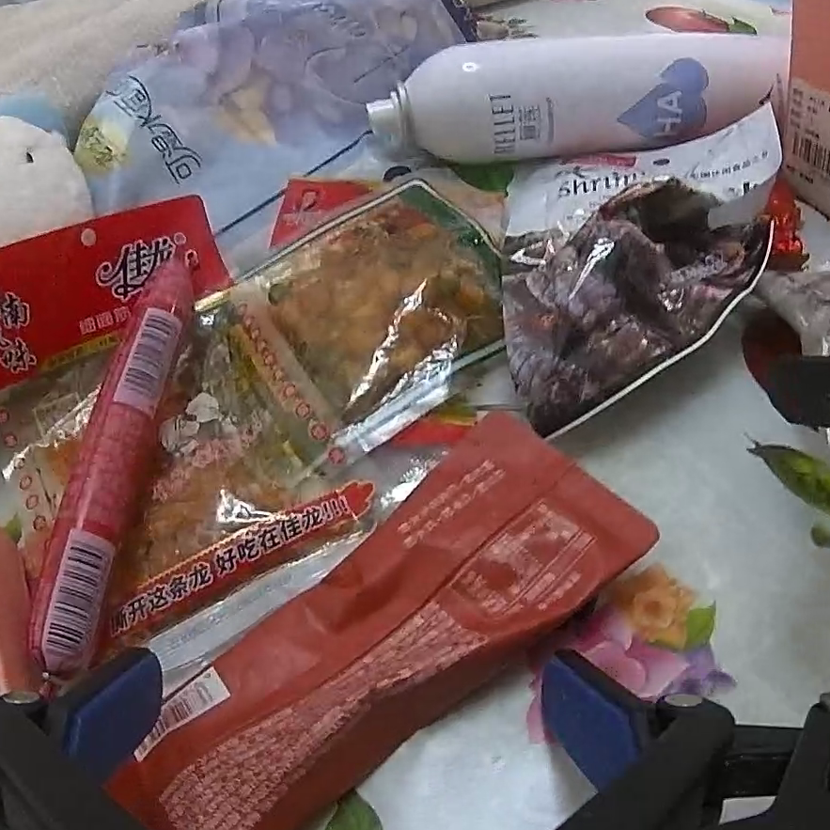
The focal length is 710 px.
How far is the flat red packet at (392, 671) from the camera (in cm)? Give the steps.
True size ≈ 4.6 cm
Edge pixels: (315, 584), (436, 720)
Apparent size = √((436 − 315)² + (720 − 584)²) = 182 px
Distance = focal length × true size / apparent size = 710 × 4.6 / 182 = 17.9 cm
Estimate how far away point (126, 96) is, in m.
0.254
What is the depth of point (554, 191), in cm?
27.4
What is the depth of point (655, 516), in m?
0.182
